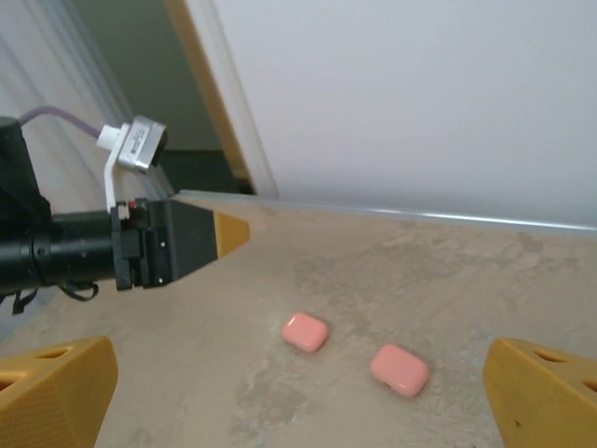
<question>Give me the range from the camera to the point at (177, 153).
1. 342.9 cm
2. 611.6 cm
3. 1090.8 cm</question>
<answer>1</answer>
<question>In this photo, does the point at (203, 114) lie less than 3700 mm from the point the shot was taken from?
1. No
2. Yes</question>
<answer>2</answer>
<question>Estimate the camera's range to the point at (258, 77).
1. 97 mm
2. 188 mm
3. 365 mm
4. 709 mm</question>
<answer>4</answer>
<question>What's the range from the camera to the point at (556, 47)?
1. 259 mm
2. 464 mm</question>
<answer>2</answer>
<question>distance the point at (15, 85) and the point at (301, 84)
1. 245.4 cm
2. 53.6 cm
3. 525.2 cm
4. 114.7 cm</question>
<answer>2</answer>
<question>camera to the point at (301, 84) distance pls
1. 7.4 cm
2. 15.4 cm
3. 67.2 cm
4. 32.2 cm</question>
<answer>3</answer>
